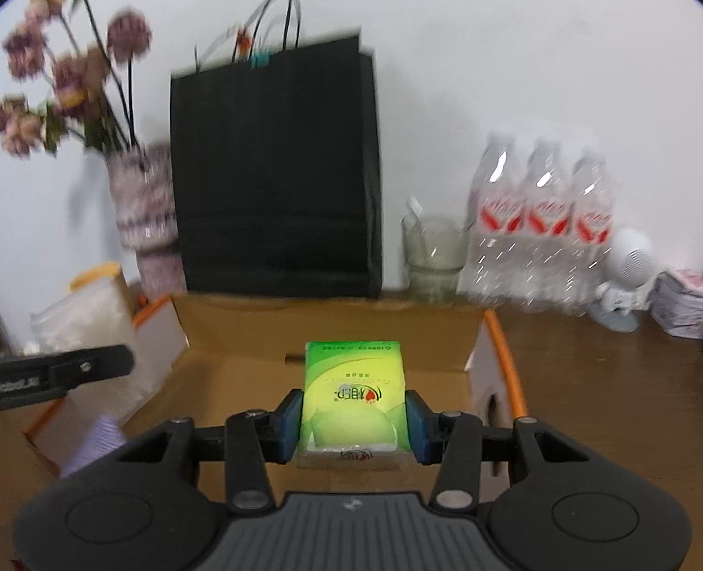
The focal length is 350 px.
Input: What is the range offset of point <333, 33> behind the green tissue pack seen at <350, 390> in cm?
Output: 24.3 centimetres.
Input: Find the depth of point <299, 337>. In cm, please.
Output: 34.2 centimetres.
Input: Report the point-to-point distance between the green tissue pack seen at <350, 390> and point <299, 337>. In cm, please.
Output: 21.3 centimetres.
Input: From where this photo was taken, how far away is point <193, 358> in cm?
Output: 35.8 centimetres.
